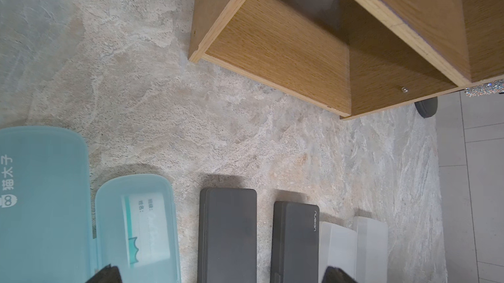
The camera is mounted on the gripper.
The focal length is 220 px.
1. gripper pushed 0.03 m where it points... still short of the teal cases at (32, 216)?
Yes
2. Should the TCP slide left or right to align with the teal cases at (32, 216)?
Left
3. How far forward along the approach axis does the black cases at (227, 251) sit relative to the gripper's fingertips? Roughly is fine.
Approx. 0.11 m
